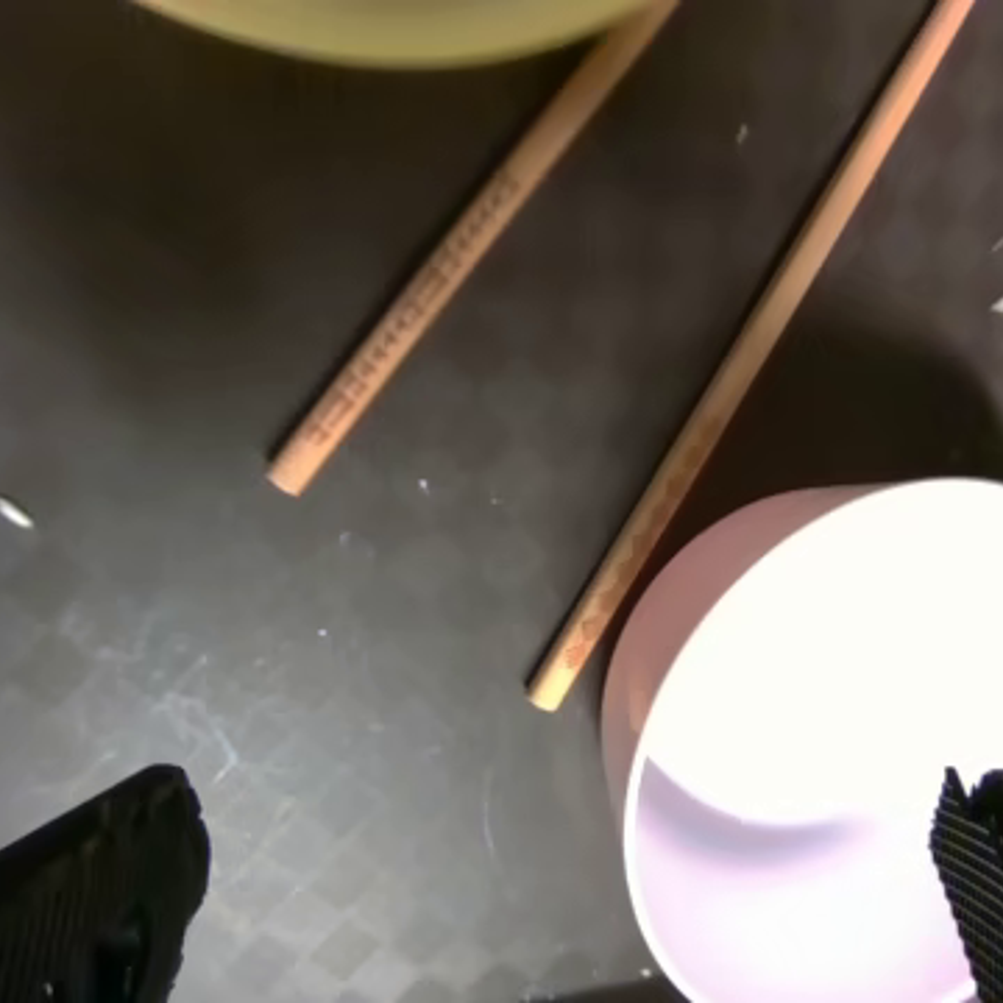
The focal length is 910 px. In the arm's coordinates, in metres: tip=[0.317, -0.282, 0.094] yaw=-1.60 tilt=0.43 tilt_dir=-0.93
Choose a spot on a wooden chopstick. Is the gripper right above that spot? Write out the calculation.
Wooden chopstick: at (876, 137)
Where the gripper would land: (404, 580)
Gap right in the picture ≈ 0.102 m
Gap up in the picture ≈ 0.092 m
Picture right, in the arm's axes = (cos(yaw), sin(yaw)) = (cos(-1.60), sin(-1.60)) = (-0.029, -1.000)
Picture up, in the arm's axes = (-sin(yaw), cos(yaw)) = (1.000, -0.029)
Move = gap right × picture right + gap up × picture up = 0.102 × (-0.029, -1.000) + 0.092 × (1.000, -0.029) = (0.089, -0.105) m
Goal = tip + move = (0.317, -0.282) + (0.089, -0.105) = (0.406, -0.387) m
Distance to move = √(0.089² + (-0.105)²) = 0.138 m
Lined up (within 0.02 m)? 0.138 ≥ 0.02, so no
